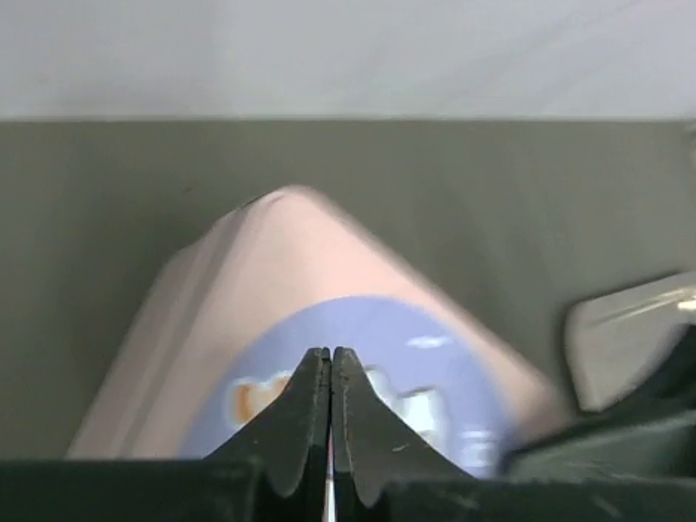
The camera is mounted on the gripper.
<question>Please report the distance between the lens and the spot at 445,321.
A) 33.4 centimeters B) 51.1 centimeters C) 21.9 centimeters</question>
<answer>C</answer>
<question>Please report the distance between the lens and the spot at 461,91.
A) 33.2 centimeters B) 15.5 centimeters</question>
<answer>A</answer>
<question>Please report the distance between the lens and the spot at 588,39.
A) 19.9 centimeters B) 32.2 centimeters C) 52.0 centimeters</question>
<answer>B</answer>
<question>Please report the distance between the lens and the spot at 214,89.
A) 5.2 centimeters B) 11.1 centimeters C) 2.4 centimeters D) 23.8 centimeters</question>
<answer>D</answer>
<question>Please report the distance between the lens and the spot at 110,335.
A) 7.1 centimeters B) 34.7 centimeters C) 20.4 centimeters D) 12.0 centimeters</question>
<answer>C</answer>
